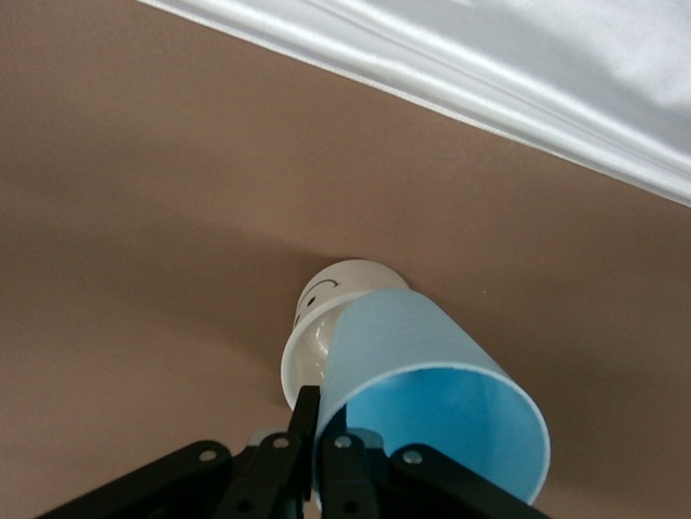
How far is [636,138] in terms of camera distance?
27.9 cm

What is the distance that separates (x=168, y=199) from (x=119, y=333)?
10.6 centimetres

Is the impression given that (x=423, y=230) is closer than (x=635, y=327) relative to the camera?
Yes

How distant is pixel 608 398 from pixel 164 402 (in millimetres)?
352

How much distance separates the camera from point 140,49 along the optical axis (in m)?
0.255

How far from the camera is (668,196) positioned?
0.296 meters

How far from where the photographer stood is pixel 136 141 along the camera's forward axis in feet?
0.881

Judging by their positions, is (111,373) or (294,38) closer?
(294,38)

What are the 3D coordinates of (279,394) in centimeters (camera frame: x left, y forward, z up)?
(5.3, 32.0, -9.9)

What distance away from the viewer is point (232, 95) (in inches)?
10.43

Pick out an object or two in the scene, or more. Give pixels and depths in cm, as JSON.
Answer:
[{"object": "shiny white cloth", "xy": [518, 76], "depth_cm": 26.3}, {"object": "white mug", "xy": [321, 309], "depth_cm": 20.5}, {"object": "blue cup", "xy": [431, 362], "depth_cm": 11.8}]

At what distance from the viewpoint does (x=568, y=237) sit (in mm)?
301

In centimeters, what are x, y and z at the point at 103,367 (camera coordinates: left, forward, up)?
(18.1, 30.6, -7.6)

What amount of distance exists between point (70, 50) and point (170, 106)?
0.065 meters

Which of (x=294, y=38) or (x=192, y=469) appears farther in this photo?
(x=294, y=38)

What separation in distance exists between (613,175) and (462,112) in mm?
118

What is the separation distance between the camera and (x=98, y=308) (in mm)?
295

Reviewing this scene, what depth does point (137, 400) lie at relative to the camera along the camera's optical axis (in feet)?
1.032
